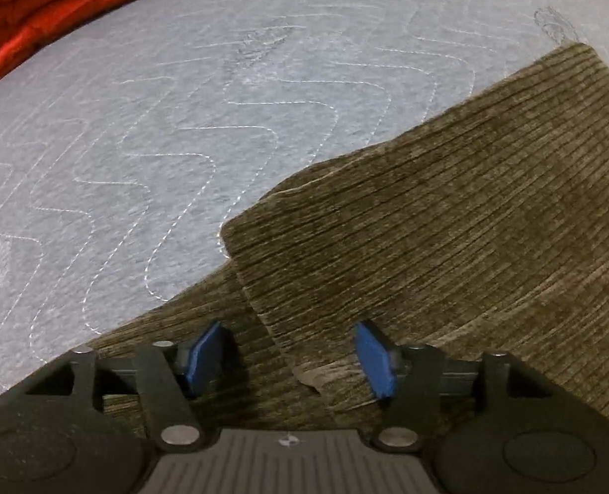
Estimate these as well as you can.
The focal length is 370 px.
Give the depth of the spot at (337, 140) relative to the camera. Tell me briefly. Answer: The range from the camera to the spot at (337, 140) is 11 in.
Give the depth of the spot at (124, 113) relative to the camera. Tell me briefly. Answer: The range from the camera to the spot at (124, 113) is 13 in.
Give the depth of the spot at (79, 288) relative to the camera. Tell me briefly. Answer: The range from the camera to the spot at (79, 288) is 9 in.
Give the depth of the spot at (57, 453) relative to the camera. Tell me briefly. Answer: The range from the camera to the spot at (57, 453) is 2 in.
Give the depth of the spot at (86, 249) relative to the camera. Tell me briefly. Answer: The range from the camera to the spot at (86, 249) is 10 in.
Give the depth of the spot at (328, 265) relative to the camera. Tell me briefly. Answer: The range from the camera to the spot at (328, 265) is 6 in.
